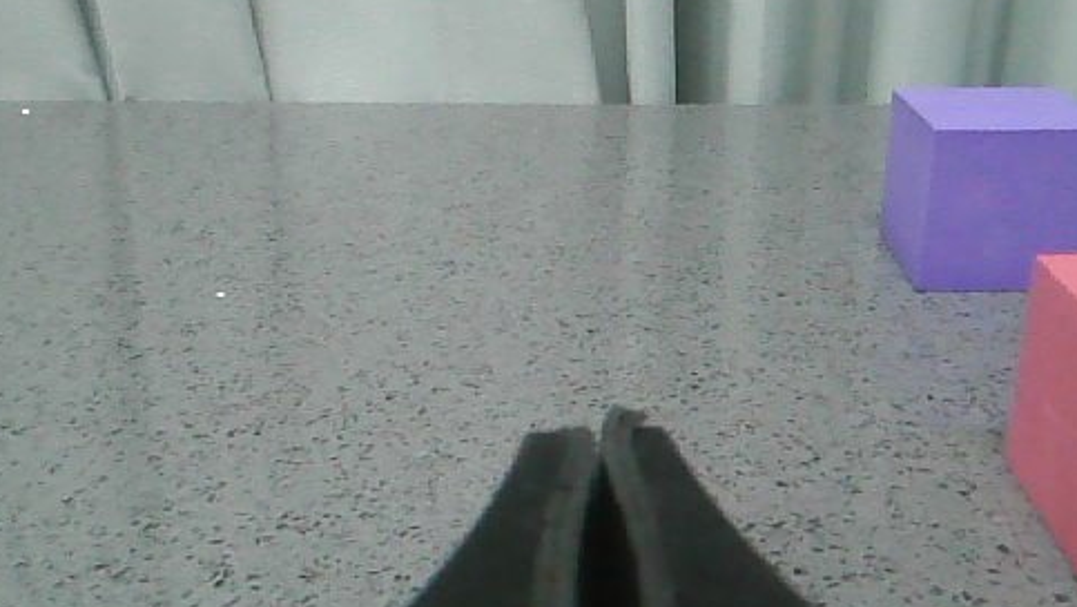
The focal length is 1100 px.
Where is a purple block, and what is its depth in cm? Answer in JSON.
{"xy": [1000, 172], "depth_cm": 37.4}
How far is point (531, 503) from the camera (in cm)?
9.4
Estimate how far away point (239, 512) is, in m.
0.274
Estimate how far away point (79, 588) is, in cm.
24.8
